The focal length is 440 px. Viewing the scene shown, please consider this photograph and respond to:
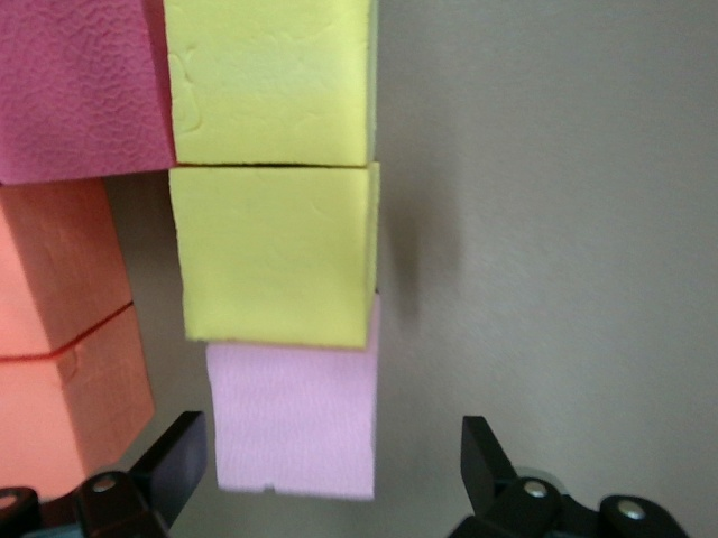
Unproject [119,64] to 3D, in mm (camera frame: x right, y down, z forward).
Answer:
(-70, -60, 123)

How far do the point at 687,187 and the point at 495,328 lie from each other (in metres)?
0.098

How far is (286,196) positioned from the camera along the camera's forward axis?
13.3cm

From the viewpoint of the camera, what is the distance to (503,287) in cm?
19.7

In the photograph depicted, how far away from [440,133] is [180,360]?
0.165m

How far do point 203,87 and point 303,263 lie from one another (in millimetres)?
59

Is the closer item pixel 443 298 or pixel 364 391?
pixel 364 391

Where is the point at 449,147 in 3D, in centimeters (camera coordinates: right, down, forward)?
(3.6, -5.3, 18.1)

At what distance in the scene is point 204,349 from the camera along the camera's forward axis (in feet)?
0.706

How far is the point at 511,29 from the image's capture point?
0.548 feet

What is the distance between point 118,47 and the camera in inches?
4.80

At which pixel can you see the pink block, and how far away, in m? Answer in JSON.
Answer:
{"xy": [293, 417], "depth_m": 0.164}

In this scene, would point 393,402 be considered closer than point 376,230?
No

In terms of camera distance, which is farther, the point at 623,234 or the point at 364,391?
the point at 623,234

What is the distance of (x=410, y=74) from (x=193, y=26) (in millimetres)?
87

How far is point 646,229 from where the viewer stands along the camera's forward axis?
18.5cm

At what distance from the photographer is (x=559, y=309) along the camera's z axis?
198 mm

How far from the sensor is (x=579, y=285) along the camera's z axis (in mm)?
194
